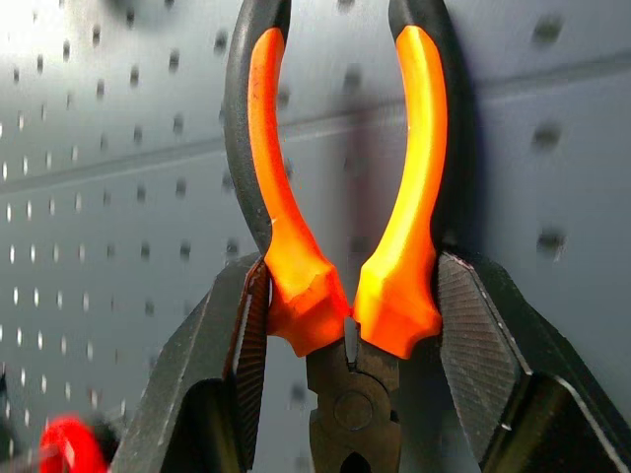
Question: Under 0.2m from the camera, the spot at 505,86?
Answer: Yes.

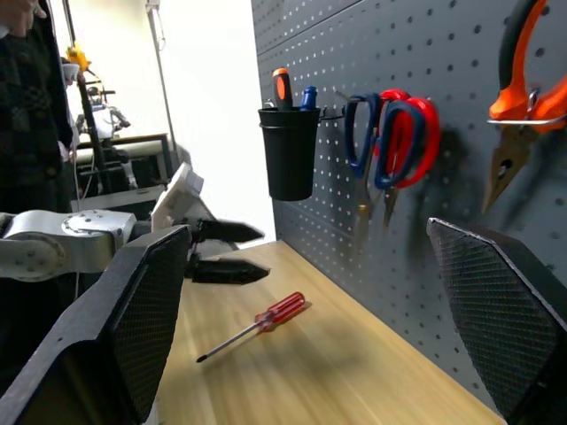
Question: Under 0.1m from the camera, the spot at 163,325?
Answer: Yes.

